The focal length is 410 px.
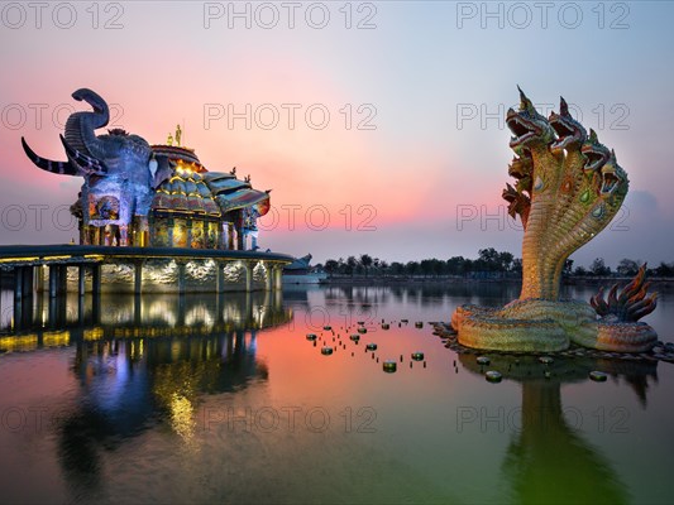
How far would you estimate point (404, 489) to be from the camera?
6.22 meters

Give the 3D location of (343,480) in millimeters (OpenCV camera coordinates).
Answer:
(93, 3573, 6416)

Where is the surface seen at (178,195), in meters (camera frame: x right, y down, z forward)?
(-16.47, -5.95, 42.28)

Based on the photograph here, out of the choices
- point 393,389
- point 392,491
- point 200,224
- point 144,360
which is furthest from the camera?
point 200,224

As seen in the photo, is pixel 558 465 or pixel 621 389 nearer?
pixel 558 465

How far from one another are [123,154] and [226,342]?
28.7 metres

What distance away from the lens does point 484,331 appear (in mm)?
16282

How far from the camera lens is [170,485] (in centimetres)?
605

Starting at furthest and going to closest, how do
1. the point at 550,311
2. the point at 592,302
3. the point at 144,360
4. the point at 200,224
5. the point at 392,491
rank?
the point at 200,224 → the point at 592,302 → the point at 550,311 → the point at 144,360 → the point at 392,491

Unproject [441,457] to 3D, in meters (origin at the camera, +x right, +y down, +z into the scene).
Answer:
(1.86, 3.66, 7.34)

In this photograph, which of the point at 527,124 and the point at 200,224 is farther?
the point at 200,224

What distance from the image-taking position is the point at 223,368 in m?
13.1

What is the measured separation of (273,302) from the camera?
1415 inches

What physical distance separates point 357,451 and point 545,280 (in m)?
13.3

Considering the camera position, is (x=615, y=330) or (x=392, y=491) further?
(x=615, y=330)

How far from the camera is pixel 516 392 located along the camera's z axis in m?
11.3

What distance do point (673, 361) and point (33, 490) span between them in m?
19.0

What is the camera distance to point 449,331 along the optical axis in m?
21.3

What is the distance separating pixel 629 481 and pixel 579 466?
68cm

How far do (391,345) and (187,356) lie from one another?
8481mm

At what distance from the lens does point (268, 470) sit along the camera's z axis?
6614 millimetres

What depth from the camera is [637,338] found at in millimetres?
15751

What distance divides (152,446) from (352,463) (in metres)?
3.62
